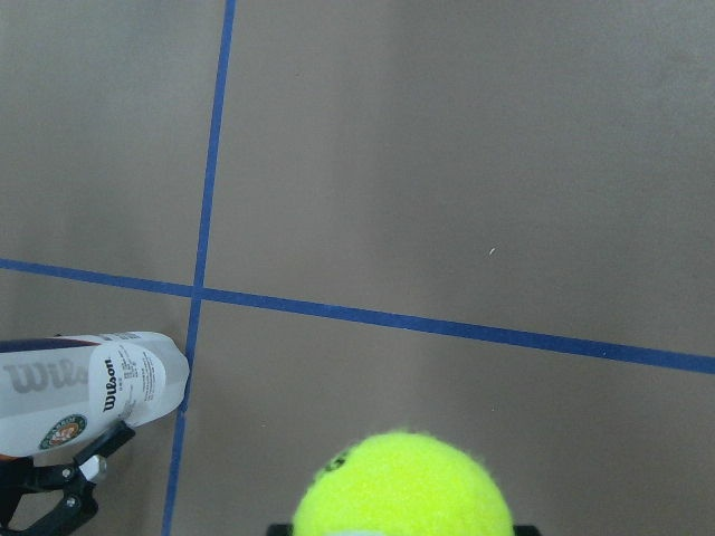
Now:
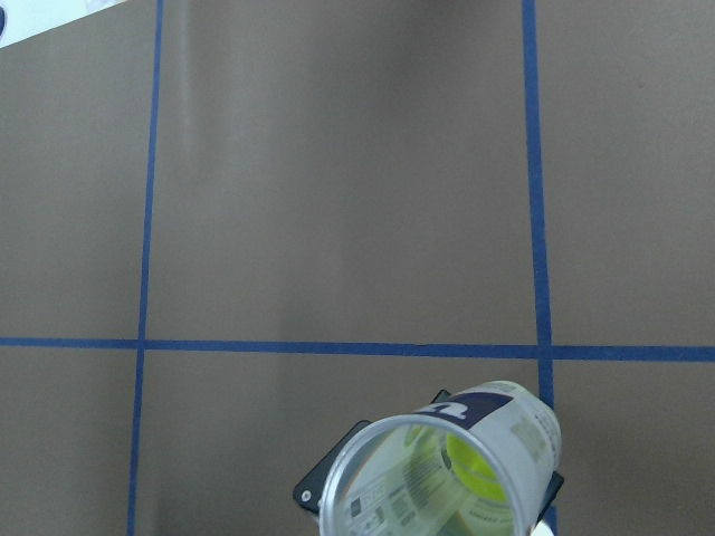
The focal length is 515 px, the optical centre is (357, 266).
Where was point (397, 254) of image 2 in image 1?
[111, 194]
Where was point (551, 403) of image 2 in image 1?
[194, 339]
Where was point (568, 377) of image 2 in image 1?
[209, 317]
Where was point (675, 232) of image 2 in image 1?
[304, 203]
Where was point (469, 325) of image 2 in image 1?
[152, 264]
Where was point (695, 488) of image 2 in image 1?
[278, 415]
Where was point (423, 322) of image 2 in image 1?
[121, 257]
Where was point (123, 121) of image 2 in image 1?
out of view
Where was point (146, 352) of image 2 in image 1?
out of view
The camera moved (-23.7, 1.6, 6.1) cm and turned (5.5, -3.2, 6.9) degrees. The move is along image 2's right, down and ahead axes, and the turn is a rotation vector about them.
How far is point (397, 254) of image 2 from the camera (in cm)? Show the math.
Match in image 1: (111, 194)
Lens distortion: small
Without the rotation = (111, 194) rotated by (-5.5, 3.2, -6.9) degrees = (143, 272)
Shift in x = 143 - 397 = -254 px
Pixels from centre = 143 - 357 = -214 px
Depth = (focal length · move right - pixels from centre · move ahead) / shift = (515 · (-23.7) - (-214) · 6.1) / (-254) = (-12205.5 - (-1305.4)) / (-254) = -10900.1 / (-254) = 42.9 cm
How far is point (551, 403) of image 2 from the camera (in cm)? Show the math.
Match in image 1: (194, 339)
Lens distortion: small
Without the rotation = (194, 339) rotated by (-5.5, 3.2, -6.9) degrees = (235, 406)
Shift in x = 235 - 551 = -316 px
Pixels from centre = 235 - 357 = -122 px
Depth = (focal length · move right - pixels from centre · move ahead) / shift = (515 · (-23.7) - (-122) · 6.1) / (-316) = (-12205.5 - (-744.2)) / (-316) = -11461.3 / (-316) = 36.3 cm
